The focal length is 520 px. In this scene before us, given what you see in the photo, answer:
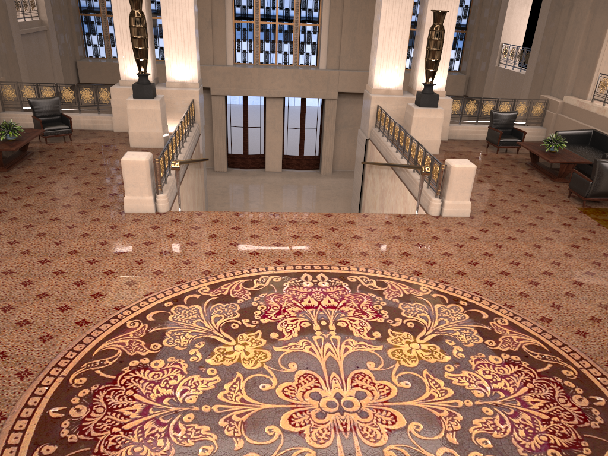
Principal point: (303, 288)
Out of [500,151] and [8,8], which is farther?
[8,8]

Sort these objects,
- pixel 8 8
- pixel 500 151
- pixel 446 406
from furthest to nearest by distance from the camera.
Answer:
1. pixel 8 8
2. pixel 500 151
3. pixel 446 406

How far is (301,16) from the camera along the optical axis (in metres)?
18.0

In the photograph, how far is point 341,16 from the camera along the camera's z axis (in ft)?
57.6

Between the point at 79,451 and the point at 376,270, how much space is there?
3.98 m

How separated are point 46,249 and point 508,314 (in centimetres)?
562

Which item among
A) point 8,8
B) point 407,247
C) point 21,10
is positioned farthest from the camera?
point 21,10

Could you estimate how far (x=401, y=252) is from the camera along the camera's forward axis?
6996 mm

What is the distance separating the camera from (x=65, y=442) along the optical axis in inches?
152

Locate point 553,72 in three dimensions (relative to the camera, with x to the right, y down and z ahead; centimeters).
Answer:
(641, -554, 1343)

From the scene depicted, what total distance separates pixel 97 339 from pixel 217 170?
15327mm

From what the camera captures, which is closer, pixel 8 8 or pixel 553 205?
pixel 553 205

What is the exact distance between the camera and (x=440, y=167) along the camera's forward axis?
802 centimetres

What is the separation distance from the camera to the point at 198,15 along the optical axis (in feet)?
56.3

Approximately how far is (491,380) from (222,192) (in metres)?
14.2

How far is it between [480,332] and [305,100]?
15369 millimetres

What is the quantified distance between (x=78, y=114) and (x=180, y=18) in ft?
10.6

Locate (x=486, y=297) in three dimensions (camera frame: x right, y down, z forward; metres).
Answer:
(2.11, 0.11, 6.04)

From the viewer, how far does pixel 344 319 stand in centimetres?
551

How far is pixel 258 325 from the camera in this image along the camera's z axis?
534 centimetres

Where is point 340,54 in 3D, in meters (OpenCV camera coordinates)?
(1.26, -8.05, 18.07)

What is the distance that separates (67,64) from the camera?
16.8m

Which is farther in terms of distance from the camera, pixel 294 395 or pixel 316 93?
pixel 316 93
